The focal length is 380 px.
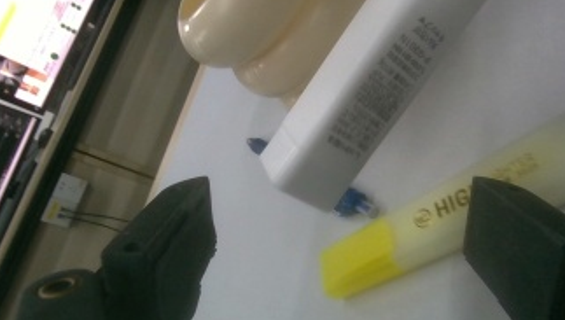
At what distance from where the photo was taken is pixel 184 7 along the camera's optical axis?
0.682ft

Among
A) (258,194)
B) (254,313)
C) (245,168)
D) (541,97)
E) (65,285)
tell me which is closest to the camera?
(65,285)

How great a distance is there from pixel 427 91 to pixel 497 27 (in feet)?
0.13

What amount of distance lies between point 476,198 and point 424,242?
4.8cm

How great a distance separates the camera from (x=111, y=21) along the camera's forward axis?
1.54 m

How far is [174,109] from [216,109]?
1.31m

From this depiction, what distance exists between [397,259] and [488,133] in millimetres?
62

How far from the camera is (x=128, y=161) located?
1.52 metres

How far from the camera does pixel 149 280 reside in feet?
0.22

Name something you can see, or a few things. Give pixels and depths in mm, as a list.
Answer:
- yellow plastic highlighter (445, 224): 132 mm

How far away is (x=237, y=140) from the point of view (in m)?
0.33

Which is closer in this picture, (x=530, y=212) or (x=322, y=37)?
(x=530, y=212)

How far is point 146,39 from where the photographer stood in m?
1.61

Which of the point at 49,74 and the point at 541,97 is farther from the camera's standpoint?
the point at 49,74

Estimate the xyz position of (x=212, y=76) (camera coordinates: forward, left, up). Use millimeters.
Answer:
(451, 80, 97)

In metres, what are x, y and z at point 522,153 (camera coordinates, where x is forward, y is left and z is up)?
(0.120, -0.078, 0.002)

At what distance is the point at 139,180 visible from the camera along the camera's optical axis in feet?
5.01

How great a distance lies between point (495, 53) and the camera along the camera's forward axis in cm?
15.9
